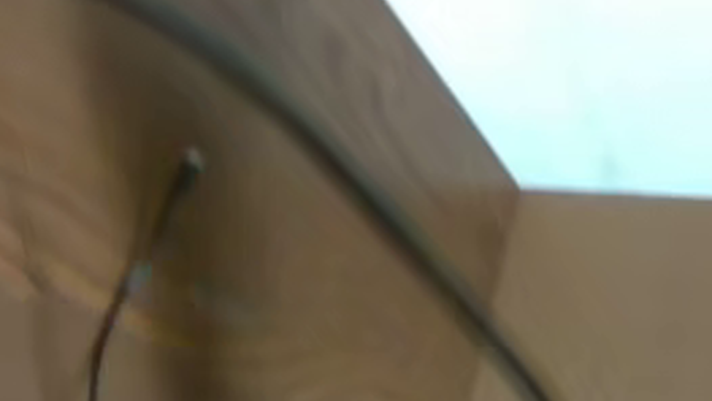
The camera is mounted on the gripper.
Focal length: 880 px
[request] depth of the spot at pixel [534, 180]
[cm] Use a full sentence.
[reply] From where the picture was taken, the spot at pixel [534, 180] is about 107.2cm away.
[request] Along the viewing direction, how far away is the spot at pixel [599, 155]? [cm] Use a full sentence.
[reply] The estimated depth of the spot at pixel [599, 155] from the camera is 96.7cm.
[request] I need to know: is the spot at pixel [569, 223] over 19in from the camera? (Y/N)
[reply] Y
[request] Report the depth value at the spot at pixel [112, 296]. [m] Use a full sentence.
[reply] From the lens, the spot at pixel [112, 296] is about 0.511m away.
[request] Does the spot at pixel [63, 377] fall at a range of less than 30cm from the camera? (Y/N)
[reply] N
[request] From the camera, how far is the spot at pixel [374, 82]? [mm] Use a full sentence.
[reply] The depth of the spot at pixel [374, 82] is 768mm.
